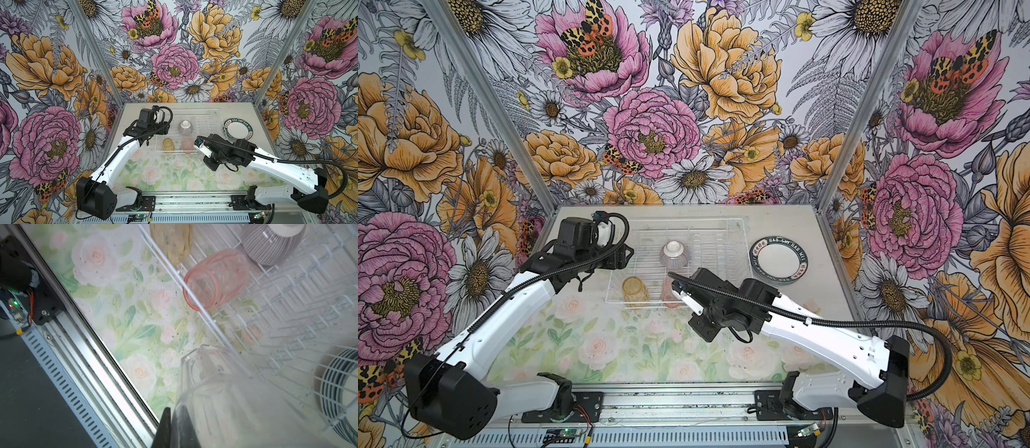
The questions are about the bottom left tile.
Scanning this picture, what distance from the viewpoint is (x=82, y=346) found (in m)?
0.29

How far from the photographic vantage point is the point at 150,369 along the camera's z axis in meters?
0.28

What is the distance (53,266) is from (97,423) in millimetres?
351

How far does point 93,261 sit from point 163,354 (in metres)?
0.26

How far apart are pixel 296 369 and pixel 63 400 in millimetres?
533

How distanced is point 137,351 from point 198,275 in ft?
0.64

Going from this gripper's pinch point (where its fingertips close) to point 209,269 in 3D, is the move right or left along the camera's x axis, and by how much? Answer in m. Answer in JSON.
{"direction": "right", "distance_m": 0.047}

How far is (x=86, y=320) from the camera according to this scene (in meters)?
0.29

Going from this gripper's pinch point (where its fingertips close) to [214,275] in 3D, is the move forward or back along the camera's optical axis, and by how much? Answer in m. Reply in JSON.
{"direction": "forward", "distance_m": 0.073}

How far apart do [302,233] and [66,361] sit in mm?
526

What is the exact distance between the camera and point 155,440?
63 millimetres

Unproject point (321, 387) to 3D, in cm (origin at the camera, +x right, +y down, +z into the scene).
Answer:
(30.5, 8.7, 26.1)

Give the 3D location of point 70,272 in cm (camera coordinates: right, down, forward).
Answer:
(-24.4, -15.2, 29.0)

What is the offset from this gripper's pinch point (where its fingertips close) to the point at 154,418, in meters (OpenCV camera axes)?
(-0.045, 0.110, 0.190)

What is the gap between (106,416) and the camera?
283mm

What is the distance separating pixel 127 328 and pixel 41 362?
21.1 cm

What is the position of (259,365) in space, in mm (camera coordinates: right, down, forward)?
(192, 48, 283)

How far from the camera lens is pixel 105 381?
28.7 centimetres

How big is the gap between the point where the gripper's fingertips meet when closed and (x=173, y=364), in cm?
19.1

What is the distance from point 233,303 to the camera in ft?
0.94

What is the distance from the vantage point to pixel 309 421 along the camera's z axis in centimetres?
28.0

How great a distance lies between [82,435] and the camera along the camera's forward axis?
283mm
